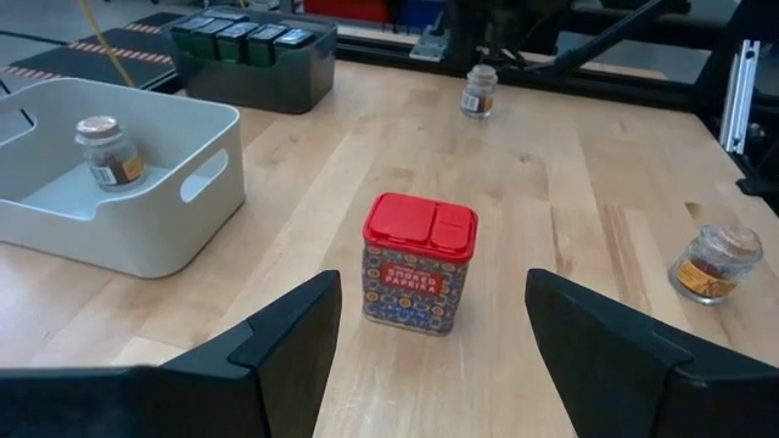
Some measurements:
**Question:** Without any mirroring error, which side of the gripper does the jar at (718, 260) show up on in the camera image, right or left?
**Answer:** right

**Question:** If a curtain were drawn across the photo starting from the right edge, would the jar be hidden before the centre is?
**Answer:** yes

